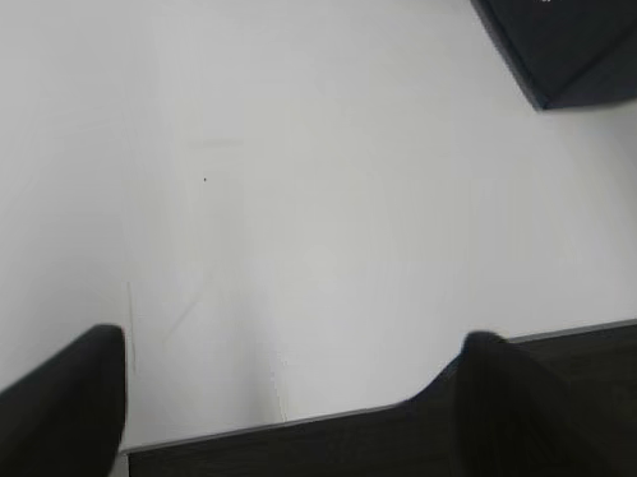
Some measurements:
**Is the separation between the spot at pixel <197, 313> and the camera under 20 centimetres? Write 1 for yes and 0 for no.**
0

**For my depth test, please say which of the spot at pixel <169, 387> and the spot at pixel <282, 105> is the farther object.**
The spot at pixel <282, 105>

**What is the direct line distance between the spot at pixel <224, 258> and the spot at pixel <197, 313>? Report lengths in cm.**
Around 3.9 centimetres

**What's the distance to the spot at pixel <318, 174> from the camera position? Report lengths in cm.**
Around 43.3 centimetres

